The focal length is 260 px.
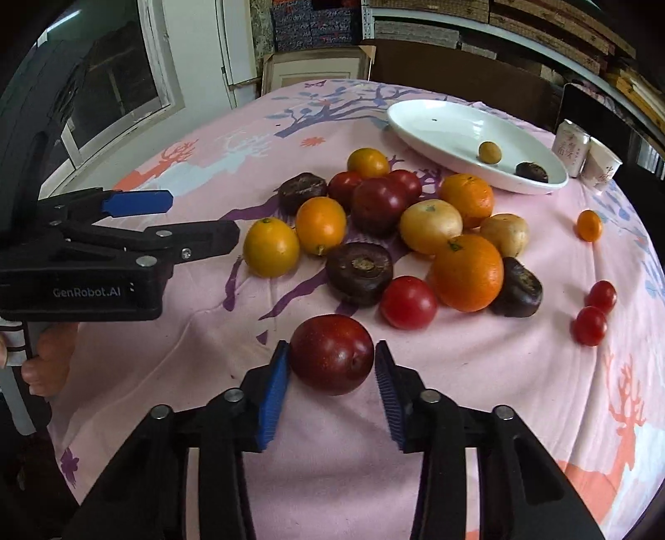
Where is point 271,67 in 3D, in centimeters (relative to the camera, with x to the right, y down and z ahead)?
(-35.3, -121.8, 103.1)

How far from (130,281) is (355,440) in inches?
4.64

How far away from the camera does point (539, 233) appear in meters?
0.184

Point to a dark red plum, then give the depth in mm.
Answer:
[331, 353], 104 mm

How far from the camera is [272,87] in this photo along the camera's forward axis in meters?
1.106

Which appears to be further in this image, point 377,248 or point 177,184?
point 177,184

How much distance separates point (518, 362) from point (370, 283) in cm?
10.7

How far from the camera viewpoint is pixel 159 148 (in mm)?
900

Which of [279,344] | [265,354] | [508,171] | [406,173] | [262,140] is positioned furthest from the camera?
[262,140]

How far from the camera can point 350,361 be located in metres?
0.104

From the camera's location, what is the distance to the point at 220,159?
278 millimetres

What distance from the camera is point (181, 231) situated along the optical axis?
0.095 meters

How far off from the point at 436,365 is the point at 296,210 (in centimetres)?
15.2

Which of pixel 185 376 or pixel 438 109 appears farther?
pixel 438 109

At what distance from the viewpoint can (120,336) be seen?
143 mm

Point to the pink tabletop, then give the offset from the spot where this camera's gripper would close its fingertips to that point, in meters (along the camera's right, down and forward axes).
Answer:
[166,374], offset (-0.107, 0.021, -0.001)

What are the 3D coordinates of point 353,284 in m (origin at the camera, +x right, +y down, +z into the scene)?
(0.011, 0.001, 0.143)

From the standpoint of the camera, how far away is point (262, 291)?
16.4cm

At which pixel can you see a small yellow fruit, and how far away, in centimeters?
[490,152], 22.9 centimeters

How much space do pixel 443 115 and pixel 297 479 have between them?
1.555ft

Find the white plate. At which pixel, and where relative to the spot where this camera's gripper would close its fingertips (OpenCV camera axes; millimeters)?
(437, 124), offset (157, -280, 186)
